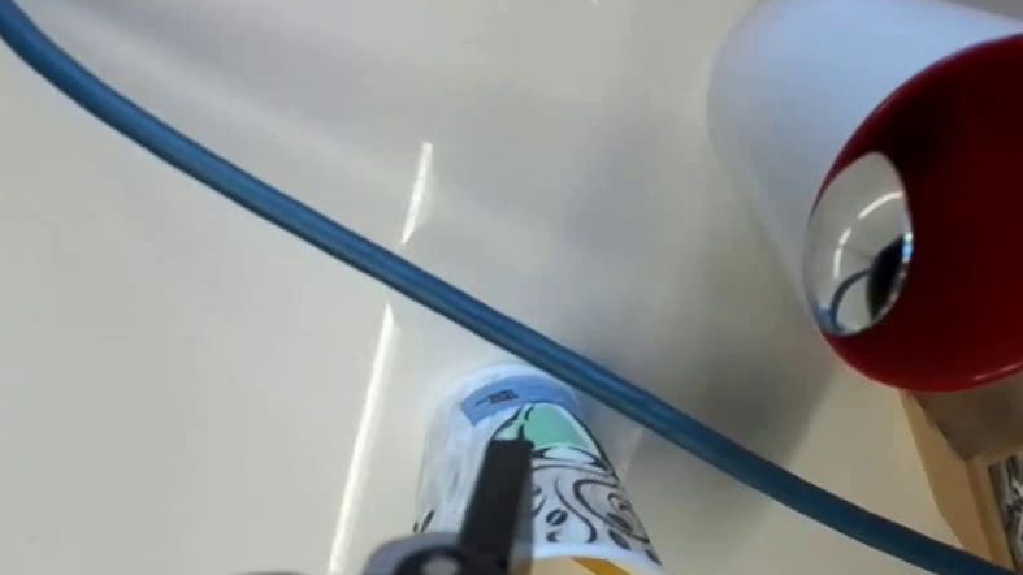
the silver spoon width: 2 cm
